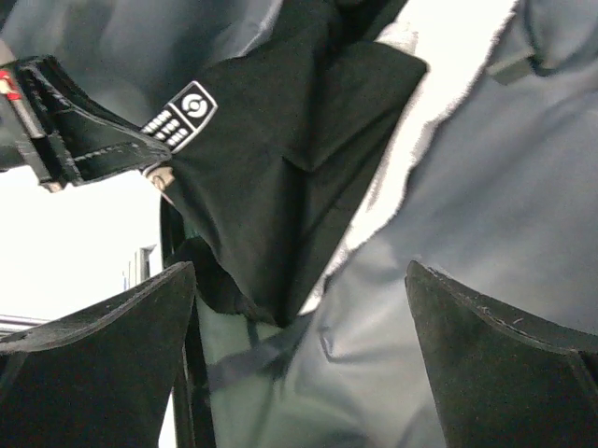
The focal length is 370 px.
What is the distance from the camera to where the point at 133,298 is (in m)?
0.101

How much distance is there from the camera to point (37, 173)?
0.955 feet

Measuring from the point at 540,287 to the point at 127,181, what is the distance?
2.050ft

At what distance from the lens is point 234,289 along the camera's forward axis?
31.9 cm

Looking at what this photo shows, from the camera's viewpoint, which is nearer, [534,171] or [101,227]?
[534,171]

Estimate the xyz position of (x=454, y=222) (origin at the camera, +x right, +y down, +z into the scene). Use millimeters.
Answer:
(106, 2, 249)

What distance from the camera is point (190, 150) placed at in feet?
1.098

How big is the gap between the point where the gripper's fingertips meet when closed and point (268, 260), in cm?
14.8

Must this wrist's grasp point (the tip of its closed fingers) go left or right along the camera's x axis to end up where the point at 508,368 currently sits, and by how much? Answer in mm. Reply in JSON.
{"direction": "right", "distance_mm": 45}

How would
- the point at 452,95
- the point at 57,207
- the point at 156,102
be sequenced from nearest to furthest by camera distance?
the point at 452,95, the point at 156,102, the point at 57,207

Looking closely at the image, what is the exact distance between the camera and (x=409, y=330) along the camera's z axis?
10.02 inches

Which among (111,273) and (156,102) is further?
(111,273)

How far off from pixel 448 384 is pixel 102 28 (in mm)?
401

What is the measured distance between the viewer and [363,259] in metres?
0.295

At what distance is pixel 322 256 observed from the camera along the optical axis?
0.950ft

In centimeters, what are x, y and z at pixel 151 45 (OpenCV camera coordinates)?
(-14.5, -17.1, 35.6)

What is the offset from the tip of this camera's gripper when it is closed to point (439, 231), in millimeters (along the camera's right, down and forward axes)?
(99, -8, 105)

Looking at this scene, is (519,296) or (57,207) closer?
(519,296)

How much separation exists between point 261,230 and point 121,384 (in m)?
0.208

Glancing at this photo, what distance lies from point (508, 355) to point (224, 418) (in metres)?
0.226

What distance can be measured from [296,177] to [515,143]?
156mm

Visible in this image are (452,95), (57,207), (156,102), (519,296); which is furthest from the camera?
(57,207)

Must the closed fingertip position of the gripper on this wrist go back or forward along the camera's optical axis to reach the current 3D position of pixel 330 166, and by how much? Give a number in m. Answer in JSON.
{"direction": "forward", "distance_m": 0.127}

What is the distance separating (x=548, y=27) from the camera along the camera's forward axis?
0.768 feet

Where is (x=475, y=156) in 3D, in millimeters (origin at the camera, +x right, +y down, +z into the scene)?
(128, -46, 265)

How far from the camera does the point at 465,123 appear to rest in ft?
0.903

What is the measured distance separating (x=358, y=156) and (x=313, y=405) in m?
0.195
